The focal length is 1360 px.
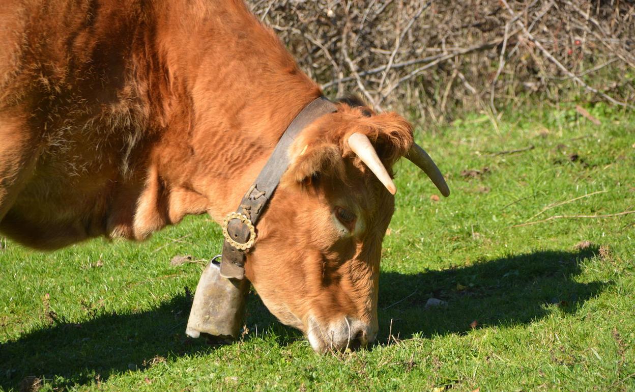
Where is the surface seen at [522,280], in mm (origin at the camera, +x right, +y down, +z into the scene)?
(1774, 728, 11711)

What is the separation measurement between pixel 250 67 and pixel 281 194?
828mm

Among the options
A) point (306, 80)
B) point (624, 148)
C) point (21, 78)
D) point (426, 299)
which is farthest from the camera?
point (624, 148)

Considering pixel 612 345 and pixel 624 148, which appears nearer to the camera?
pixel 612 345

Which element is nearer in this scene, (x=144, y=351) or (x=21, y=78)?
(x=21, y=78)

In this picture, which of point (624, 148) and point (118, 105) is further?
point (624, 148)

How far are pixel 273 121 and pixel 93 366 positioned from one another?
2.11 meters

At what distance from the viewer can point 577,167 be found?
16531 millimetres

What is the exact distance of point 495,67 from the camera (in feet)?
73.1

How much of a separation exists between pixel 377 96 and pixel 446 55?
1.26 m

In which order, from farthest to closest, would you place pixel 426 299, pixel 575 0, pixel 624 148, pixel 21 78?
pixel 575 0 > pixel 624 148 > pixel 426 299 > pixel 21 78

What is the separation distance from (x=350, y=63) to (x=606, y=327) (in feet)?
40.2

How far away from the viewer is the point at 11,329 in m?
10.4

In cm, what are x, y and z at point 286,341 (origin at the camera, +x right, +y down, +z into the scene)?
(-22, 103, 962)

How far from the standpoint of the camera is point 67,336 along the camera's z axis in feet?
33.0

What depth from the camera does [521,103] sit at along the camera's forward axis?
70.9 ft

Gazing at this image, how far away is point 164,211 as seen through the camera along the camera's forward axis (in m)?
8.91

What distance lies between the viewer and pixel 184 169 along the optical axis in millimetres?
8555

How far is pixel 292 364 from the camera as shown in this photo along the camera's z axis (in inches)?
341

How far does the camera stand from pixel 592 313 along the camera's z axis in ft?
31.5

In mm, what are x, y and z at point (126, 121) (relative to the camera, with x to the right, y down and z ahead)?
(-1135, -443, 8055)

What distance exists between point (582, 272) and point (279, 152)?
13.8ft

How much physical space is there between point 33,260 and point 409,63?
9189 millimetres
